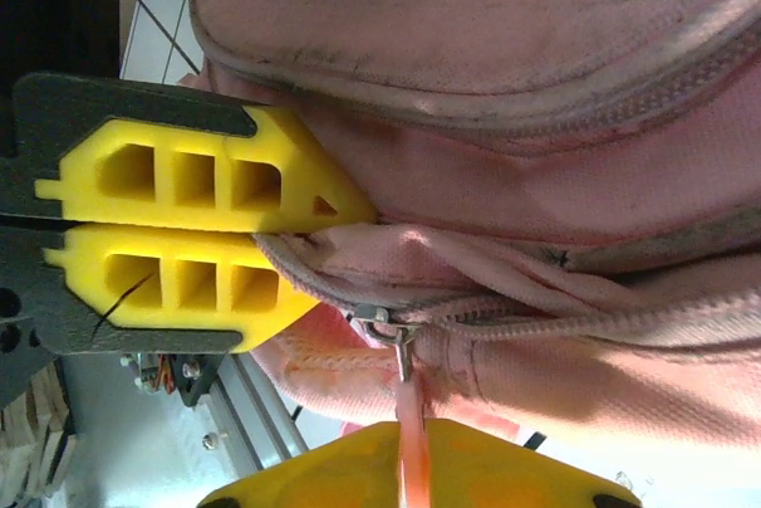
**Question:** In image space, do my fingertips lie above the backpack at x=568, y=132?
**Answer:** No.

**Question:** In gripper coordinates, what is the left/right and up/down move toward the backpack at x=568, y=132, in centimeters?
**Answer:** Aligning the claw with the backpack at x=568, y=132 in the gripper's frame takes 2.7 centimeters to the right and 5.4 centimeters up.

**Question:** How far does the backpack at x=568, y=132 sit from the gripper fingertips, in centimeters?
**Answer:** Straight-line range from the fingertips to the backpack: 6.4 centimeters.

